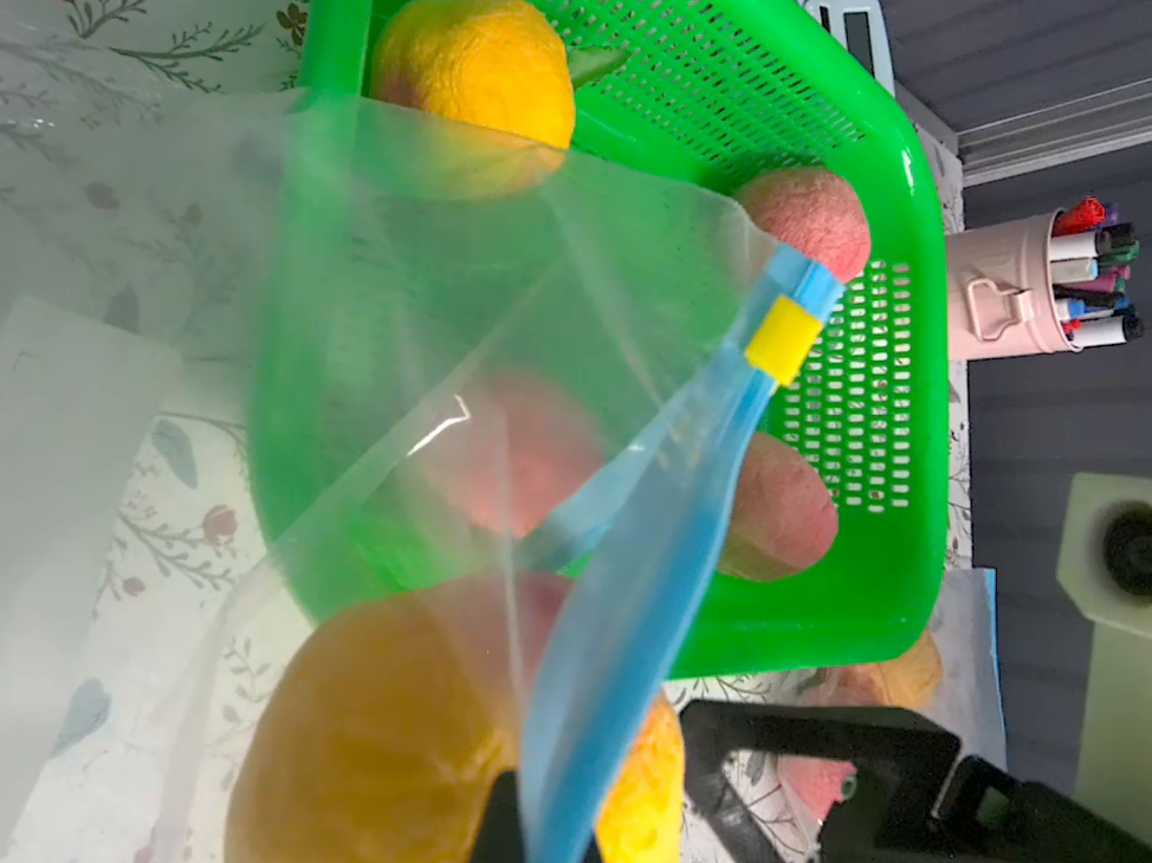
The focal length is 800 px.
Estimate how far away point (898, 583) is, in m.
0.408
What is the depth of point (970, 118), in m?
0.748
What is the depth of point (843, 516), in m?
0.437
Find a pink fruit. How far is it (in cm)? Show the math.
Position in the image: (800, 205)
Edge pixels: (760, 177), (870, 248)
Apparent size = √((870 − 760)² + (248 − 177)²) = 131 px
Physical size ≈ 6.7 cm
Distance = focal length × physical size / apparent size = 800 × 6.7 / 131 = 40.9 cm
